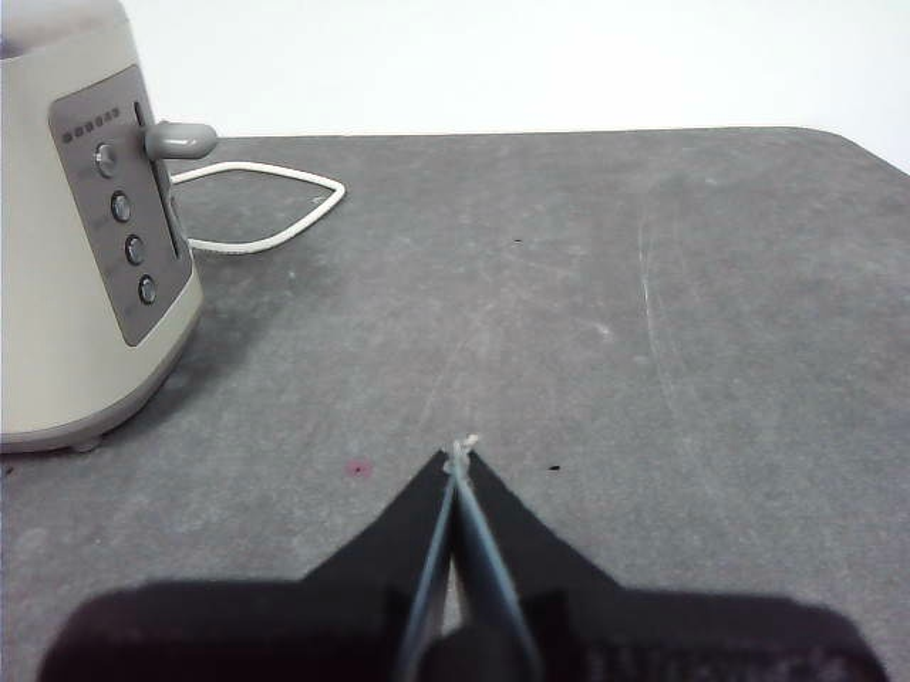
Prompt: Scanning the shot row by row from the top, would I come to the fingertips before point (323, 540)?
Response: Yes

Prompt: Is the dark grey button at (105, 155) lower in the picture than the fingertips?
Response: No

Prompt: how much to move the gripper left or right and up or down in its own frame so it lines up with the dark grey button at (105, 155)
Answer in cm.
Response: Left 15.0 cm / up 4.7 cm

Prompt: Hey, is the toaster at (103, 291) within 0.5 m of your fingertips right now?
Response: Yes

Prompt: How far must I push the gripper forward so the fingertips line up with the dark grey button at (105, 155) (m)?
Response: 0.164 m

